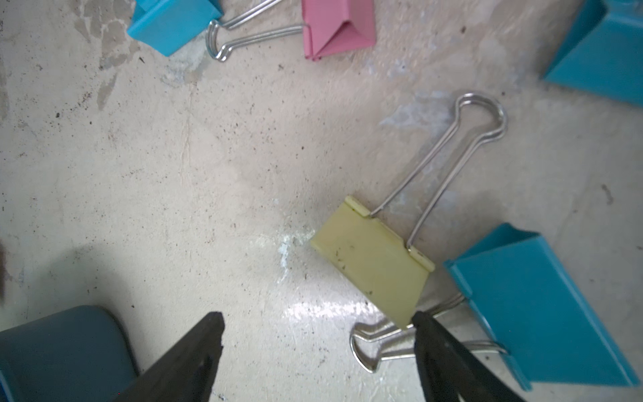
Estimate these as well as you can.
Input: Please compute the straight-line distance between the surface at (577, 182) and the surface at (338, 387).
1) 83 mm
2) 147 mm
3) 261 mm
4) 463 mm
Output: 2) 147 mm
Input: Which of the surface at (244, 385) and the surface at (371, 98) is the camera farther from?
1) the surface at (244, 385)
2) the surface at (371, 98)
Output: 1) the surface at (244, 385)
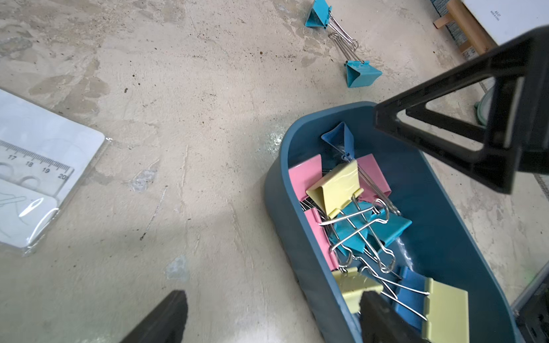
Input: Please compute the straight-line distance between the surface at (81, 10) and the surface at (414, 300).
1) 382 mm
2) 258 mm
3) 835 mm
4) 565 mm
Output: 1) 382 mm
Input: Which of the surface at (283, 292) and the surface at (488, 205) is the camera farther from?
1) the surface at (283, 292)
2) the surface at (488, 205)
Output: 2) the surface at (488, 205)
